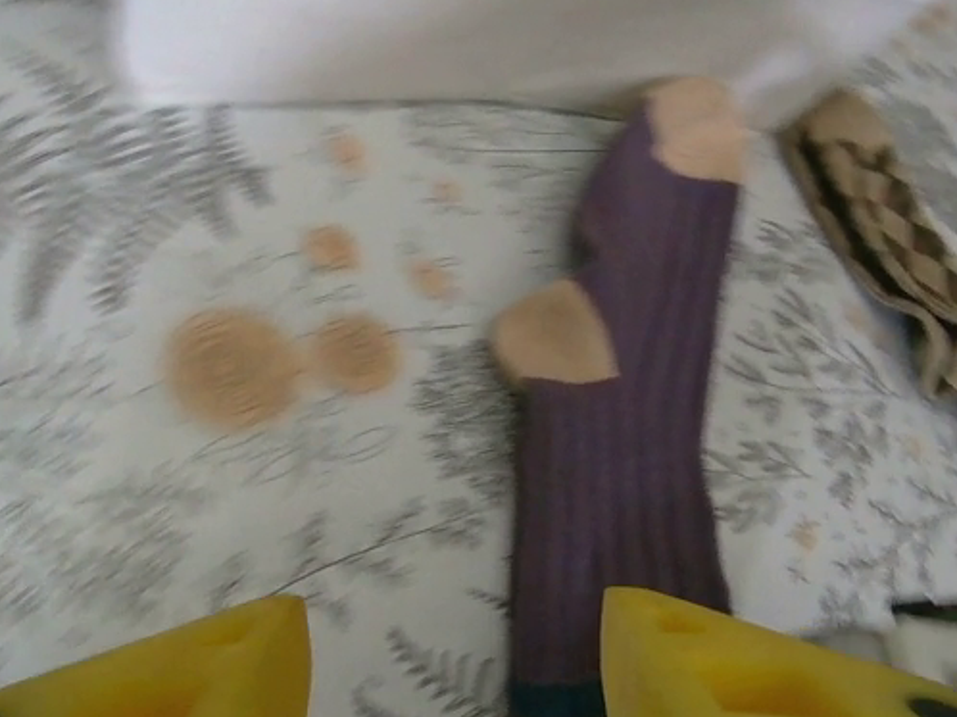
### What is the forward (approach-axis) distance from the jaw tips to the checked sock at pixel (913,279) (centimetres)?
Approximately 28.7 centimeters.

### Would the gripper have to move left or right to meet the table cover at pixel (45,471)?
Left.

### What distance separates the table cover at pixel (45,471) from the camera (centimetres)?
Approximately 19.8 centimeters.

### From the jaws, how far left or right is the checked sock at pixel (913,279) (centimetres)?
23.9 centimeters right.

